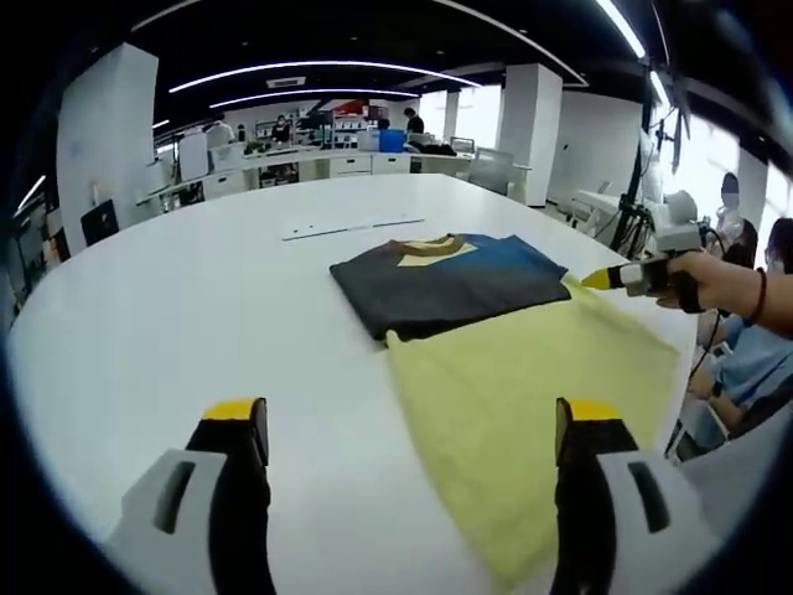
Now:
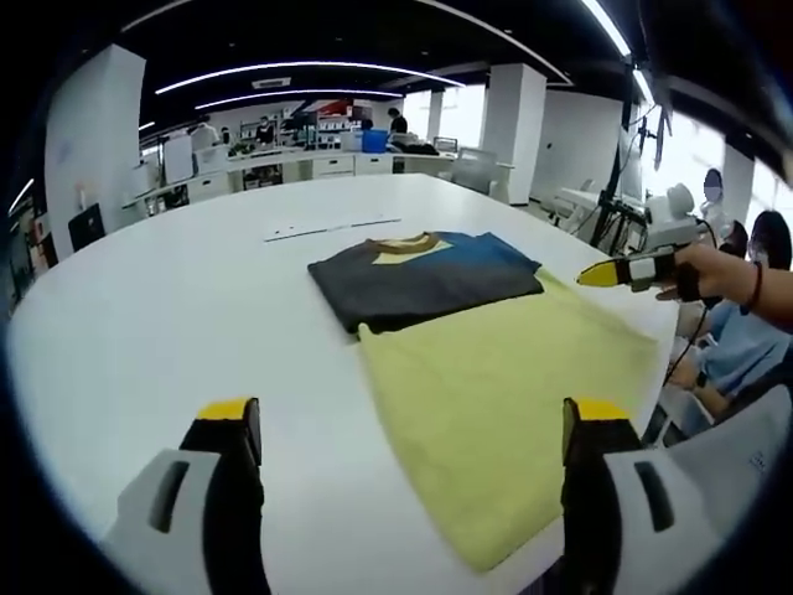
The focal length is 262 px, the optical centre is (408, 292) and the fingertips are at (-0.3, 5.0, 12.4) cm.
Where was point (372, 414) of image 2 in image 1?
[398, 420]
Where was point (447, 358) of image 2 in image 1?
[479, 368]
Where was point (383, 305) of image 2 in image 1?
[410, 310]
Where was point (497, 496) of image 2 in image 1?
[527, 510]
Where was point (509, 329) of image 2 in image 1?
[539, 337]
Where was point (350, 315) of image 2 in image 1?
[376, 321]
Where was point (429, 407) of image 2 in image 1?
[460, 418]
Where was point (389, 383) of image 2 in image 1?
[418, 391]
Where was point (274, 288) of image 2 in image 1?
[292, 289]
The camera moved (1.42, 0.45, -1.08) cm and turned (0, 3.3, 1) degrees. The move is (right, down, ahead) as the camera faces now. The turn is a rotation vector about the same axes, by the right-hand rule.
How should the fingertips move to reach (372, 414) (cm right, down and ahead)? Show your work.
Match in image 1: (398, 420)
Lens distortion: too large to triangulate
Depth by eye ≈ 18.5 cm
Right of the camera ≈ -2.8 cm
Down from the camera ≈ 9.4 cm
From the fingertips = (right, down, depth) - fingertips = (-2.8, 9.4, 18.5) - (-0.3, 5.0, 12.4) = (-2.5, 4.4, 6.1) cm
Between the fingers? no
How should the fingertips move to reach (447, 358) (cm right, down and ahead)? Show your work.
Match in image 1: (479, 368)
Lens distortion: too large to triangulate
Depth by eye ≈ 23.6 cm
Right of the camera ≈ 3.6 cm
Down from the camera ≈ 6.2 cm
From the fingertips = (right, down, depth) - fingertips = (3.6, 6.2, 23.6) - (-0.3, 5.0, 12.4) = (3.9, 1.2, 11.2) cm
Between the fingers? no
